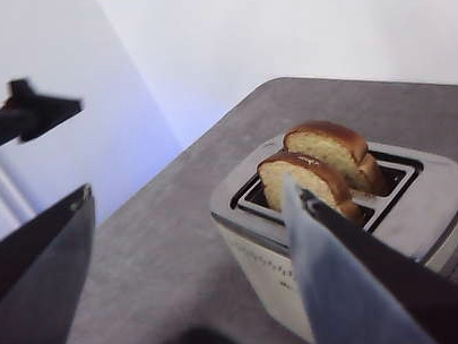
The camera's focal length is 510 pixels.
Were the toaster moved across to the gripper's other side, would it appear left of the gripper in the image? Answer: yes
If the toaster were moved across to the opposite side of the gripper, which way would it go in the image, right or left? Answer: left
